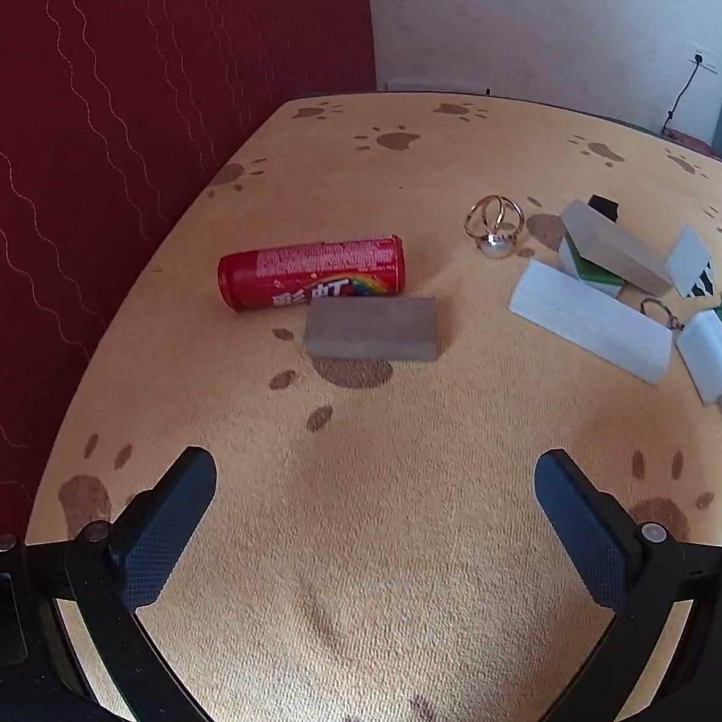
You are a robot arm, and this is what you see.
From the camera's view, does putting your hand on the right side of the wooden block located at (616, 252) and pushing move the wooden block located at (616, 252) toward the grey block located at (373, 329)?
(1) yes
(2) no
1
If a laser pointer's dot moved from the grey block located at (373, 329) to the wooden block located at (616, 252) on a screen displaying this picture, would it travel left or right?
(1) right
(2) left
1
Where should a robot be, right or left of the long white block located at (588, 319), to pull it away from the side edge of the picture it's nearest?
(1) left
(2) right
1
If you number the objects in this photo along a horizontal line so that the long white block located at (588, 319) gets a larger number than the red tube, do you start counting from the right or left?
(1) left
(2) right
1
